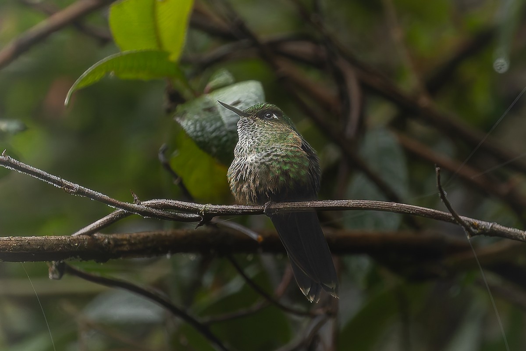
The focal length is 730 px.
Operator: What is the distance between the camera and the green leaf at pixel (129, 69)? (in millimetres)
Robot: Approximately 379 millimetres.
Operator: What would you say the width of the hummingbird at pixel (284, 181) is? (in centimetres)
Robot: Roughly 3.4 centimetres.
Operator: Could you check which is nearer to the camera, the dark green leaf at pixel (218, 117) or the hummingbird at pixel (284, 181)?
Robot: That would be the hummingbird.
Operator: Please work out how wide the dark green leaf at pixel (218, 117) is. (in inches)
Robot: Close to 1.1 inches.
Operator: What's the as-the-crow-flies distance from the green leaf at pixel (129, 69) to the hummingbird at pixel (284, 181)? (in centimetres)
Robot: That's roughly 13.0 centimetres.
